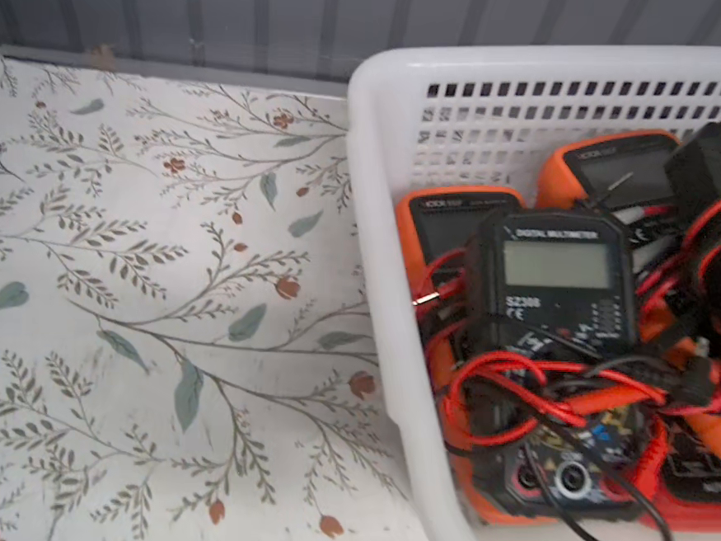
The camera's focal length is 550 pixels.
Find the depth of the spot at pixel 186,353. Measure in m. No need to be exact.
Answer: Depth: 0.31 meters.
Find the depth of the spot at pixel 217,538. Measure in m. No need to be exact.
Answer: It's about 0.26 meters away.
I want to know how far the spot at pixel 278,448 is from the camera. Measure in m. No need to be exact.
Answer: The camera is 0.29 meters from the spot at pixel 278,448.
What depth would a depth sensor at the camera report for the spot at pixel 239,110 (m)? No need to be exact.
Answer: The depth is 0.43 meters.
